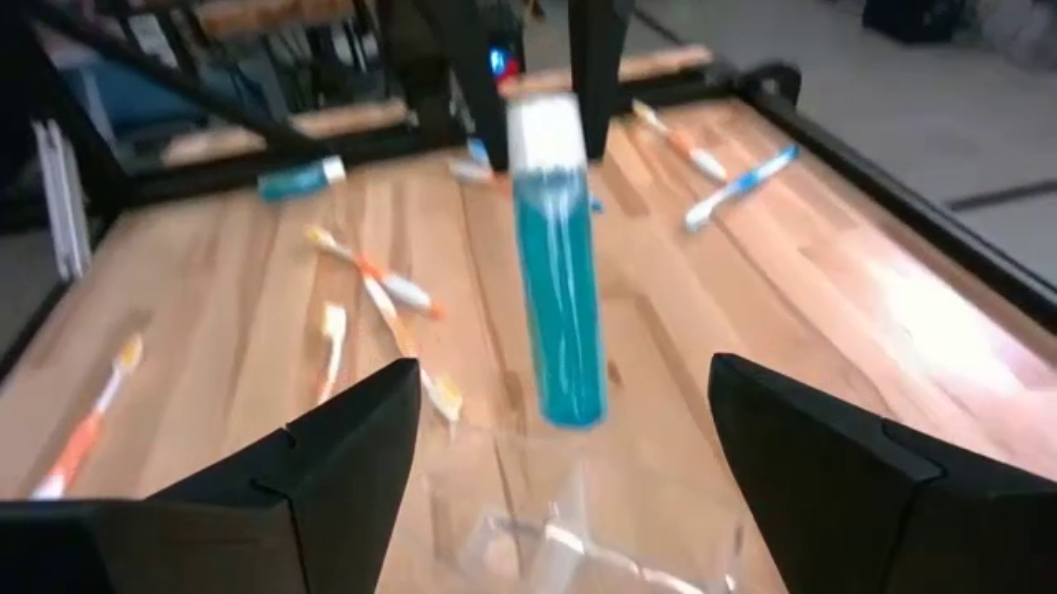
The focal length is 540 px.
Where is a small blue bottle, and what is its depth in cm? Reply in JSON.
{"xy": [549, 155], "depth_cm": 14.1}
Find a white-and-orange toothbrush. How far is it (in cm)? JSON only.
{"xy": [681, 141], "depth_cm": 57.6}
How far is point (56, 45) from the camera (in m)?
0.524
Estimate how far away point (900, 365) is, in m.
0.334
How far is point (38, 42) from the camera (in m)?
0.492
